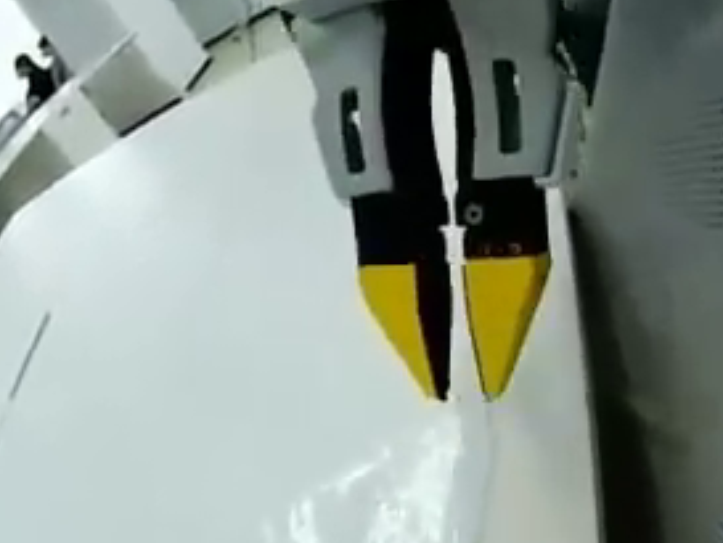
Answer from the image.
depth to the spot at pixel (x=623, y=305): 23.5 cm
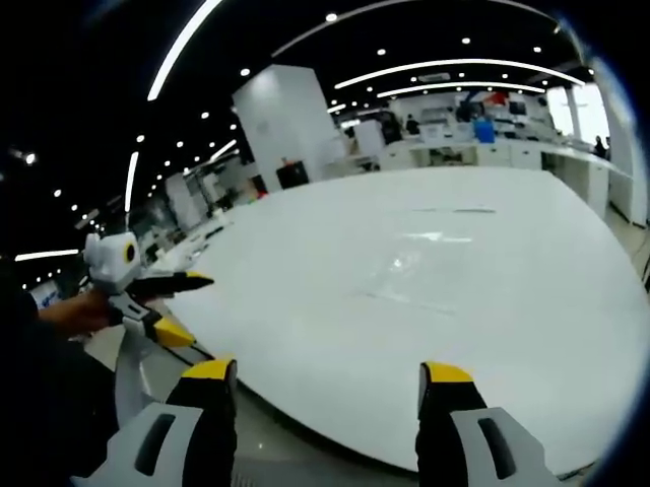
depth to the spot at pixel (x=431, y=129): 189.8 cm
